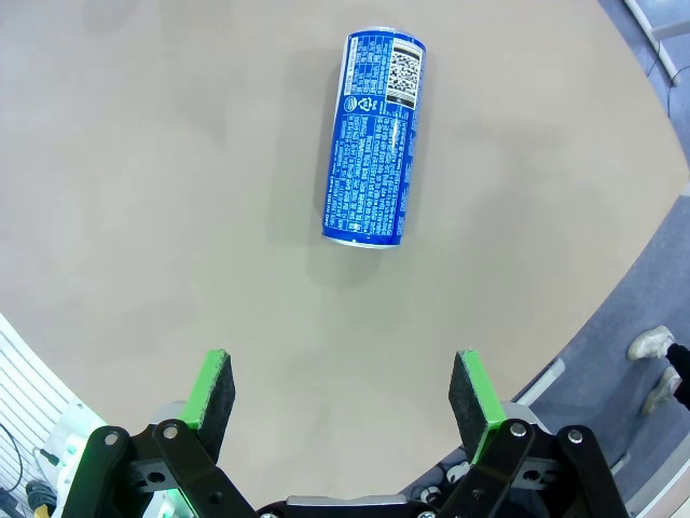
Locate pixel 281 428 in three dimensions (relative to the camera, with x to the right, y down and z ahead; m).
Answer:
(-0.055, 0.139, 0.314)

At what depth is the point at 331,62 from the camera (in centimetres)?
25.3

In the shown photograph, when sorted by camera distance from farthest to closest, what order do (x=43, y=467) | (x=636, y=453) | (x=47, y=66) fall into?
(x=636, y=453) > (x=43, y=467) > (x=47, y=66)

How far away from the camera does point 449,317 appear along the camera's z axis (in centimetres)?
30.7

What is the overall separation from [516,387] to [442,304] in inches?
4.81

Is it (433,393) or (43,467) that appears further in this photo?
(43,467)

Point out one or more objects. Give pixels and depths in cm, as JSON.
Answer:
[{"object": "blue can", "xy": [372, 136], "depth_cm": 21.7}]

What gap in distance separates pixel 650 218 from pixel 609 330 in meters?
1.34

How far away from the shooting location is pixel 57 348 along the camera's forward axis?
0.28 meters

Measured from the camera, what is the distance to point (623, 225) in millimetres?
310

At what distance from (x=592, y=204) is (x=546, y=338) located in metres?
0.13

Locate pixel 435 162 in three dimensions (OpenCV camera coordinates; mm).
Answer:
(66, -77, 278)

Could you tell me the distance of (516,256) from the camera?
0.30 metres

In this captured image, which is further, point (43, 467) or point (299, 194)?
point (43, 467)

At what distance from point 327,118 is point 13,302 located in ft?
1.04

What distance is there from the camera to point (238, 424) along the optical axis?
0.31 m

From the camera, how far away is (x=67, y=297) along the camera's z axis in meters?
0.27

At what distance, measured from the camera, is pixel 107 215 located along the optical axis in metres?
0.26
